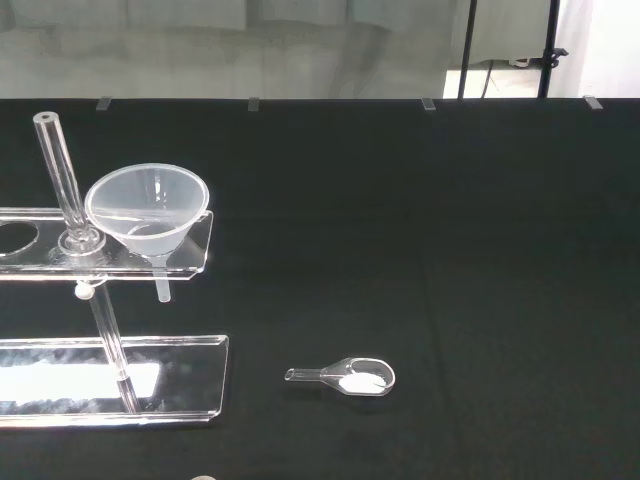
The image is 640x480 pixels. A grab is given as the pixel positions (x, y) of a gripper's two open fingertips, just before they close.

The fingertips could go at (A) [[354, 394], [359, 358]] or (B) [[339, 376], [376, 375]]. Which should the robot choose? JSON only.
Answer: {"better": "A", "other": "too_narrow"}

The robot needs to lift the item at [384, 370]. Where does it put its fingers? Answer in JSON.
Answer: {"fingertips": [[355, 399], [360, 354]]}

